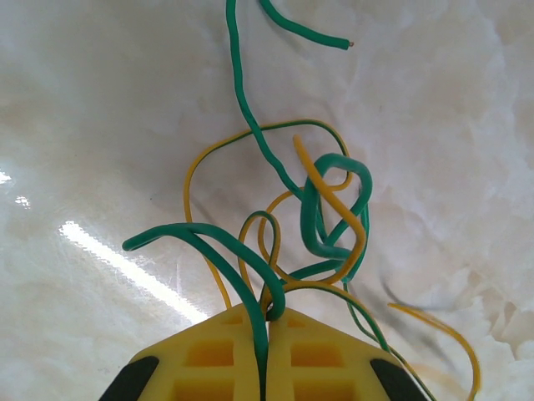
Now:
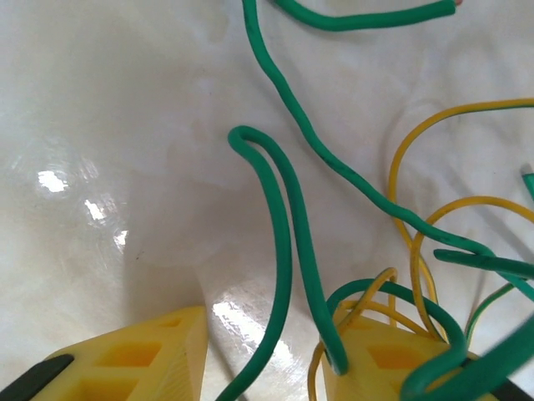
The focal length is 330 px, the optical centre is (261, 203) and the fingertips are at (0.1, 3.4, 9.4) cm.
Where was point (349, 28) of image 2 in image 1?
[294, 29]
